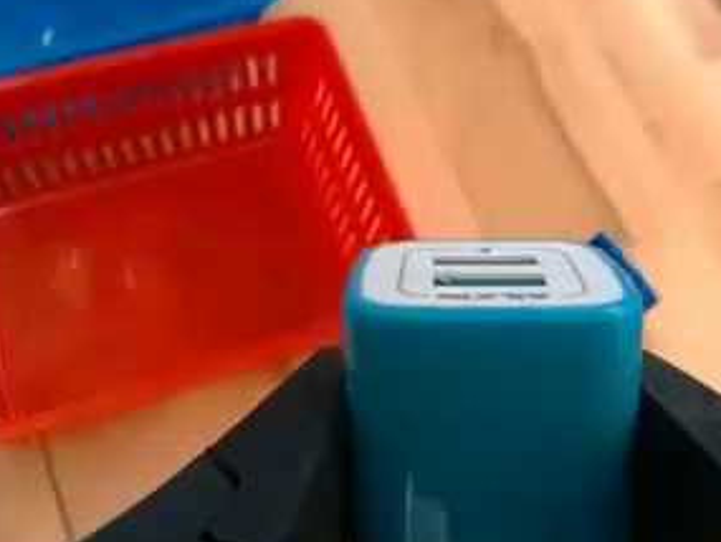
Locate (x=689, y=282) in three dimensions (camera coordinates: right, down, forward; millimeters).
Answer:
(134, 4, 326)

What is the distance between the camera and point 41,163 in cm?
30.0

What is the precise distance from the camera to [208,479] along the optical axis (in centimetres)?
7.1

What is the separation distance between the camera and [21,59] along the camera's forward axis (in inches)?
10.62

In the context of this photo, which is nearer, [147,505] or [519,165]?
[147,505]

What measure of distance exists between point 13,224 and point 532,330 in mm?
269

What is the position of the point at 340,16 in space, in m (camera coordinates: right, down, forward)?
(-0.008, -0.112, 0.360)

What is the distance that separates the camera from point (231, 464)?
0.074 meters

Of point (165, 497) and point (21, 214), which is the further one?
point (21, 214)

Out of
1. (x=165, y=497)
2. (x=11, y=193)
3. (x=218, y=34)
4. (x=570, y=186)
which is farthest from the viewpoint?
(x=570, y=186)

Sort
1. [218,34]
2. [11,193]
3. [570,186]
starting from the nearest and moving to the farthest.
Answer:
[218,34] < [11,193] < [570,186]

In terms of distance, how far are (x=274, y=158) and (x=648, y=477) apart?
0.259 m

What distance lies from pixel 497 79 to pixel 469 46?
0.020 metres

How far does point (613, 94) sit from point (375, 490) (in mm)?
308

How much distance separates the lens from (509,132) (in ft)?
1.133

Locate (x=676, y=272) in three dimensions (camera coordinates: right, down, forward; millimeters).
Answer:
(129, 0, 327)

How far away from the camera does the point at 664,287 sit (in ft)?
1.062

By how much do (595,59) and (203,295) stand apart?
0.663 ft

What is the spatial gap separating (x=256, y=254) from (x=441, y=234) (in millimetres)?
72

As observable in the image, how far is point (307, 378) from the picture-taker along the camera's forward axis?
9.5 cm

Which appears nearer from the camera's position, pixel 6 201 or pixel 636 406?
pixel 636 406

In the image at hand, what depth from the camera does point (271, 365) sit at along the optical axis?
0.965 ft

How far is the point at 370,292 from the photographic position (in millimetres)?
87
